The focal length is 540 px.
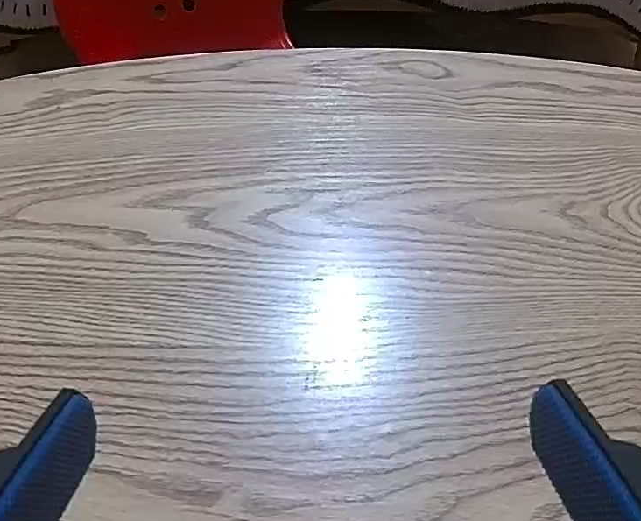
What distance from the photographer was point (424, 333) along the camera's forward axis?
250 mm

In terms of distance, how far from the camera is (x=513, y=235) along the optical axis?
289 millimetres

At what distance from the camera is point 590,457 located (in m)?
0.083

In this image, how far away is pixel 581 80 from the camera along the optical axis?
40.8cm

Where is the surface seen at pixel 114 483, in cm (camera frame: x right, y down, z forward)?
(-8.6, 9.4, 20.0)

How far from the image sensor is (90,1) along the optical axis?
624 mm

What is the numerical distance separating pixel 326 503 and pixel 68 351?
5.70 inches

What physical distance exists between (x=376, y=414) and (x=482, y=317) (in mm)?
74

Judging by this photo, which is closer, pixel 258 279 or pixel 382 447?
pixel 382 447

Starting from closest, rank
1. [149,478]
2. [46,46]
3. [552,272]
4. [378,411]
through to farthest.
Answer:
[149,478] < [378,411] < [552,272] < [46,46]

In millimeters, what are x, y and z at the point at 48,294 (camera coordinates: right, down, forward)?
(-149, 20, 267)

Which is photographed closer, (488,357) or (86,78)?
(488,357)

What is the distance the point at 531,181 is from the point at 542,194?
14 mm

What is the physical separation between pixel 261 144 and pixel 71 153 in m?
0.141

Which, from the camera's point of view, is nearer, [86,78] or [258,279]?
[258,279]

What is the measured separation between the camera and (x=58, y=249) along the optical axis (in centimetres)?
29.0

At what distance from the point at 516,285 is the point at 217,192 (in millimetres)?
180

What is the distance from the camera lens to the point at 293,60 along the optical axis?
1.399 feet

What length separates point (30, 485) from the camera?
0.078 metres

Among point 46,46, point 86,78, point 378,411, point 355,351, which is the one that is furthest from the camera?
point 46,46

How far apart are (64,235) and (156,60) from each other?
21.7 cm

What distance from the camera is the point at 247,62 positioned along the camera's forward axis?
1.405ft

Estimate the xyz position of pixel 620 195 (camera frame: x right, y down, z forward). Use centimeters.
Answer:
(19.7, -4.1, 31.1)
